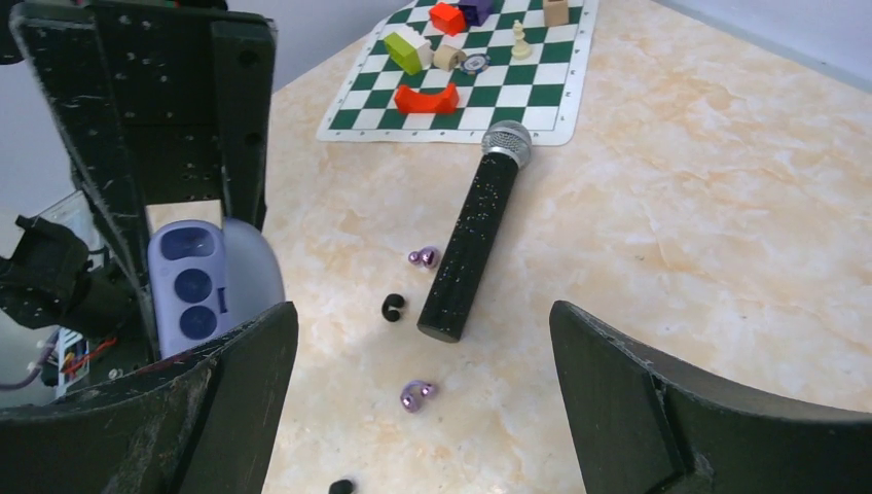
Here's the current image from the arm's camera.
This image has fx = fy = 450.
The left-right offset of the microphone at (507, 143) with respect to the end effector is 3 inches to the right.
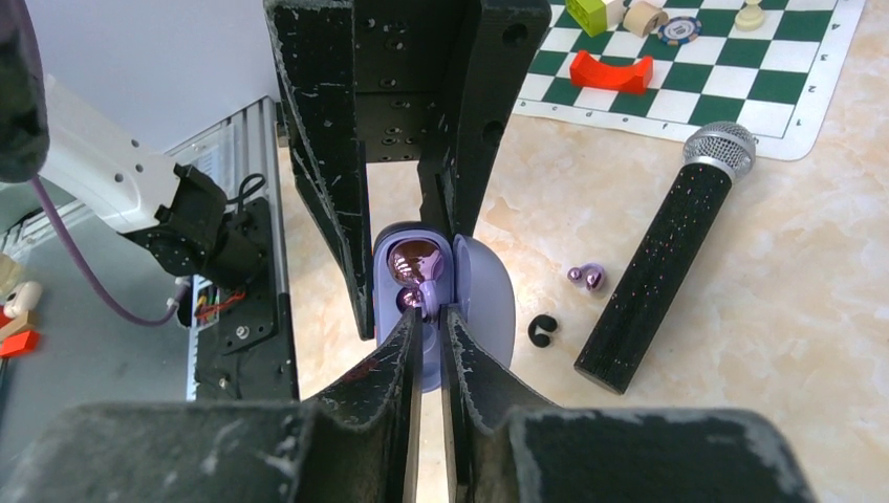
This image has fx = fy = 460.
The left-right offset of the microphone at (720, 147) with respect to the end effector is 8 inches to the right.
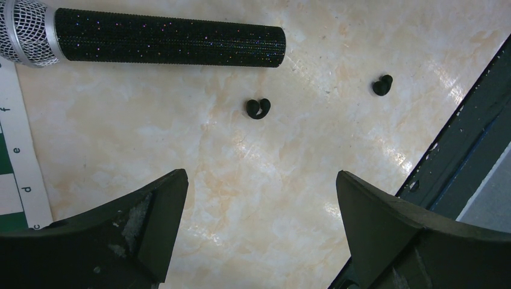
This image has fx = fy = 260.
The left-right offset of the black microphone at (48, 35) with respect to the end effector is 6 inches to the left.
